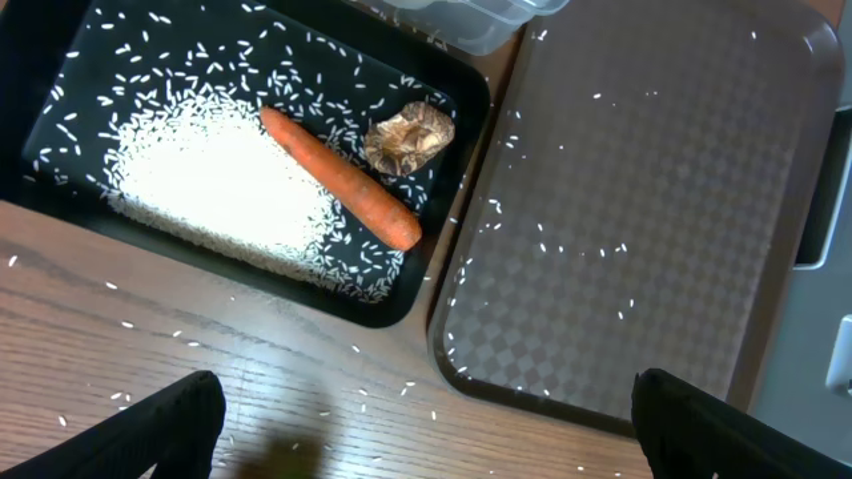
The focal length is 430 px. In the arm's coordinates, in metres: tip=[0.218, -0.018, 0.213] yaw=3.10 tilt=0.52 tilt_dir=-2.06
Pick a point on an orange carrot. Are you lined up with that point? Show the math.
Orange carrot: pixel (377, 208)
Going straight down, the gripper lands at: (354, 289)
Offset right in the picture ≈ 0.014 m
Offset up in the picture ≈ 0.057 m
Picture right, in the arm's axes = (cos(yaw), sin(yaw)) = (cos(3.10), sin(3.10)) = (-0.999, 0.042)
Picture up, in the arm's axes = (-sin(yaw), cos(yaw)) = (-0.042, -0.999)
Move = offset right × picture right + offset up × picture up = 0.014 × (-0.999, 0.042) + 0.057 × (-0.042, -0.999) = (-0.016, -0.056) m
New position = tip + move = (0.218, -0.018) + (-0.016, -0.056) = (0.202, -0.074) m
Distance to move = √((-0.016)² + (-0.056)²) = 0.058 m
Lined up (within 0.02 m)? 0.058 ≥ 0.02, so no
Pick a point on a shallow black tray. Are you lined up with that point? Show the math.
Shallow black tray: pixel (397, 45)
Going straight down, the gripper lands at: (354, 289)
Offset right in the picture ≈ 0.027 m
Offset up in the picture ≈ 0.171 m
Picture right, in the arm's axes = (cos(yaw), sin(yaw)) = (cos(3.10), sin(3.10)) = (-0.999, 0.042)
Picture up, in the arm's axes = (-sin(yaw), cos(yaw)) = (-0.042, -0.999)
Move = offset right × picture right + offset up × picture up = 0.027 × (-0.999, 0.042) + 0.171 × (-0.042, -0.999) = (-0.034, -0.170) m
New position = tip + move = (0.218, -0.018) + (-0.034, -0.170) = (0.184, -0.188) m
Distance to move = √((-0.034)² + (-0.170)²) = 0.173 m
Lined up (within 0.02 m)? 0.173 ≥ 0.02, so no
